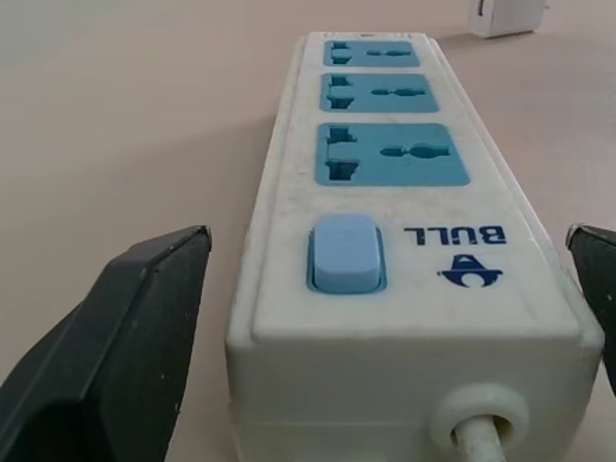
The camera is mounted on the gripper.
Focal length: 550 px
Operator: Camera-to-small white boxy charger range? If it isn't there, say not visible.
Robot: About 31.8 centimetres from the camera.
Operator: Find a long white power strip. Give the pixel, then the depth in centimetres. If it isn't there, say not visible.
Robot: (410,272), 9.1 centimetres
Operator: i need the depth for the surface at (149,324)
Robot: Its depth is about 8.0 centimetres.
